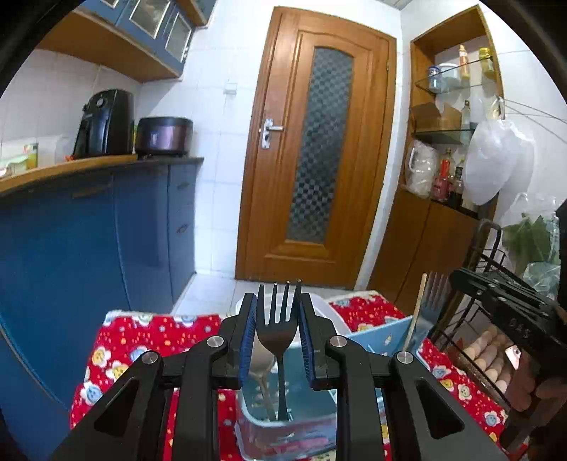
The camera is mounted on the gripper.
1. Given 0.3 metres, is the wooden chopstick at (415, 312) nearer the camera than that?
yes
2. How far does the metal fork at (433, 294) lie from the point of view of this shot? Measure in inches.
about 7.0 inches
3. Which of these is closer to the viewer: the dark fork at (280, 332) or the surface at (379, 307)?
the dark fork at (280, 332)
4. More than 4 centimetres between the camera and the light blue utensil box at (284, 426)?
yes
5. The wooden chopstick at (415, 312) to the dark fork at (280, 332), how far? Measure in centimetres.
about 16.7 centimetres
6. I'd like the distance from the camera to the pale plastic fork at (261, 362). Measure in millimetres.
about 137 millimetres
